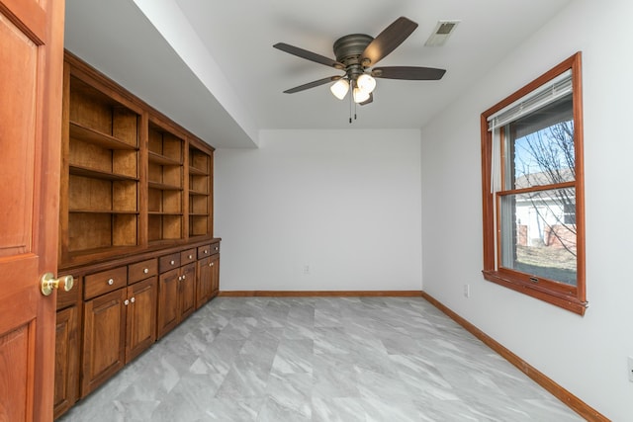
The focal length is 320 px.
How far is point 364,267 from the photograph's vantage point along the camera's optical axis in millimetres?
4508

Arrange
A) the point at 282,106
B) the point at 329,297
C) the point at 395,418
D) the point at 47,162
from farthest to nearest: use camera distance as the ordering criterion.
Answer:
the point at 329,297, the point at 282,106, the point at 395,418, the point at 47,162

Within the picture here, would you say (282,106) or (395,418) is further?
(282,106)

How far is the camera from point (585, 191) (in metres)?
1.81

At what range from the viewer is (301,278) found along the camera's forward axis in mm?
4508

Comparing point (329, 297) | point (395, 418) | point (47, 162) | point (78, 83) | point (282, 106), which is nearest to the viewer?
point (47, 162)

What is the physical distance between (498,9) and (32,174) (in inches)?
97.6

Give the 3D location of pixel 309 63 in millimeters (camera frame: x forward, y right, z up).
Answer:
(2566, -60, 1201)

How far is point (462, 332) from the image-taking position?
10.1 feet

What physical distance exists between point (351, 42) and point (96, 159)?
7.33 ft

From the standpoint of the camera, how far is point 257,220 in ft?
14.9

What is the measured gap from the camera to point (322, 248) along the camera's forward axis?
4.52m

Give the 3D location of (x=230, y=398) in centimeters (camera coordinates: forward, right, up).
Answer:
(200, -54, -120)

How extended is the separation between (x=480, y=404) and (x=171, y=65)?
2.87 meters

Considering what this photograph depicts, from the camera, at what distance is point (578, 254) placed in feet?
6.07

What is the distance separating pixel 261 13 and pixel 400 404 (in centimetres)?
257

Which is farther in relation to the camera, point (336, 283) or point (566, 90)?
point (336, 283)

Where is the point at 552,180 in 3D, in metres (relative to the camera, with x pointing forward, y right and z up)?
(2.17, 1.62, 0.21)

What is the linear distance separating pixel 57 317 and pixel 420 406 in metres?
2.15

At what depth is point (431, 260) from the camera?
4.15m

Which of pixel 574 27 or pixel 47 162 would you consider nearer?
pixel 47 162

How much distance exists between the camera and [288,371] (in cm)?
235

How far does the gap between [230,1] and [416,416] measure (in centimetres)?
266
